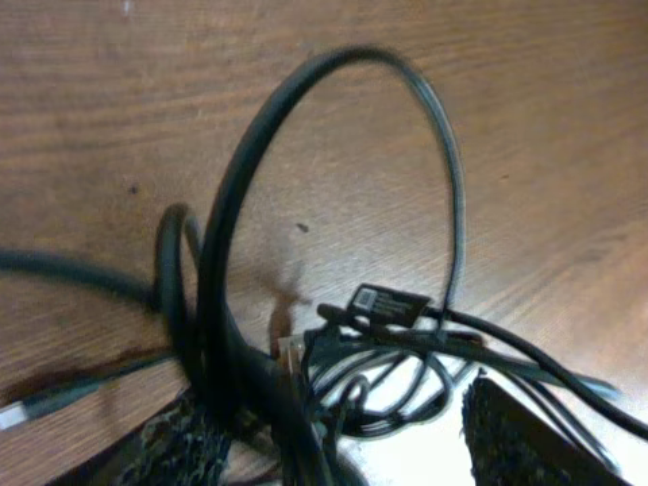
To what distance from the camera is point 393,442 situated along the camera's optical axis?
9.31 inches

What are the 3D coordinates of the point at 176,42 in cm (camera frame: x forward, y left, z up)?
(18.0, 5.9, 8.0)

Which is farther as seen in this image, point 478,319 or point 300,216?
point 478,319

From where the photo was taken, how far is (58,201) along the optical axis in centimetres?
16.0

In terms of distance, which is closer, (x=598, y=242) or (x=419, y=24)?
(x=419, y=24)

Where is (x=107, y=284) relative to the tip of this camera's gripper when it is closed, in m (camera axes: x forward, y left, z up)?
(0.073, 0.086, 0.019)

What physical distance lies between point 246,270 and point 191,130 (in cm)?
6.3

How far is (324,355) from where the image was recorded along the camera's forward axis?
0.203m

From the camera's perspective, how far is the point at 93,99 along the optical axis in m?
0.166

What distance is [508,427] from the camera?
7.1 centimetres

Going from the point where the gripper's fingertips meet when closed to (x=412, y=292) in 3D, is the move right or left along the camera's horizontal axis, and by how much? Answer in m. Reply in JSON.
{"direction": "right", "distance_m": 0.043}

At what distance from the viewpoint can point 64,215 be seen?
0.530 ft

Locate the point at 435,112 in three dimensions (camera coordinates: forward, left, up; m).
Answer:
(0.252, -0.065, 0.076)

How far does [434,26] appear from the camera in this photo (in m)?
0.252

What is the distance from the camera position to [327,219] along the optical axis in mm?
216

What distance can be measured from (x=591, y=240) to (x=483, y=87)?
0.546ft

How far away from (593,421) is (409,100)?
30.6cm

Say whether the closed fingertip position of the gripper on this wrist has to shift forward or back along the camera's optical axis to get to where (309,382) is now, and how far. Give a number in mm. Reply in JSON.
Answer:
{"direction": "forward", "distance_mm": 107}

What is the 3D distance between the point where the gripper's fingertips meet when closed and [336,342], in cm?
10.8

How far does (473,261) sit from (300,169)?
13.0 centimetres

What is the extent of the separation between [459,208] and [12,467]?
0.776 feet

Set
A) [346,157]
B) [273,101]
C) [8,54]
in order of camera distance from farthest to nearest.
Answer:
1. [346,157]
2. [273,101]
3. [8,54]

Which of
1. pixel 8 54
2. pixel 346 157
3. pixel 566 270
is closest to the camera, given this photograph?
pixel 8 54

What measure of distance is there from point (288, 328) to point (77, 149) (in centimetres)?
11.1

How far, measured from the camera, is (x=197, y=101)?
184 millimetres

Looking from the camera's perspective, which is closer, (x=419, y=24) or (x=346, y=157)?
(x=346, y=157)

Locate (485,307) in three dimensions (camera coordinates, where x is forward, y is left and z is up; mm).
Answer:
(274, -104, -41)
